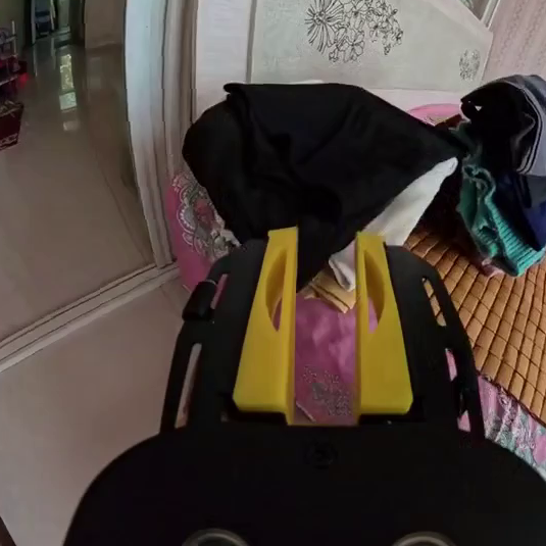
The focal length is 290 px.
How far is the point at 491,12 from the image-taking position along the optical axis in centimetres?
94.7

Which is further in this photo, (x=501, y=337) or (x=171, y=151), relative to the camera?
(x=171, y=151)

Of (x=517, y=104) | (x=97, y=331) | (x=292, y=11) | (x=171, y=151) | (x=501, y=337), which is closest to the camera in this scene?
(x=517, y=104)

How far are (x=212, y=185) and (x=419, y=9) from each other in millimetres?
961

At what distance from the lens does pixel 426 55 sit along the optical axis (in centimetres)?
76.3

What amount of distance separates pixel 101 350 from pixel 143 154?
0.610 m

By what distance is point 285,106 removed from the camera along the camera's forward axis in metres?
0.297

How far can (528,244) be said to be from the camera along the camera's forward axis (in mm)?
324

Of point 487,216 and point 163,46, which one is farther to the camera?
point 163,46

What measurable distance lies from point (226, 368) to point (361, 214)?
0.711 feet

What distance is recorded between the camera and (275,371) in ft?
0.237

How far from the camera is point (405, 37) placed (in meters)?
0.632

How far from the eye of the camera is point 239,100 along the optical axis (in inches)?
11.27

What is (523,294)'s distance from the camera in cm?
39.4

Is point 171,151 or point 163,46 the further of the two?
point 171,151

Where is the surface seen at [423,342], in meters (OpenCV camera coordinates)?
(0.040, 0.020, 0.071)

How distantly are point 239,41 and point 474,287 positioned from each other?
1.942 ft

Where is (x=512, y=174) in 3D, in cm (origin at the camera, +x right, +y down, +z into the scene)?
(32.8, -12.9, 28.6)

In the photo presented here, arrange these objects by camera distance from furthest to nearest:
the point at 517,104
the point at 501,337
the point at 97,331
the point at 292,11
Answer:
1. the point at 97,331
2. the point at 292,11
3. the point at 501,337
4. the point at 517,104

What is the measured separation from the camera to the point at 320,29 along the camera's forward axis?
0.467 metres

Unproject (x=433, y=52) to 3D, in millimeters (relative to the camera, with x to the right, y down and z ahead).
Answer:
(597, -858, 778)

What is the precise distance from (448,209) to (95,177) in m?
1.493

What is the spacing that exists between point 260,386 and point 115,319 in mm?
983
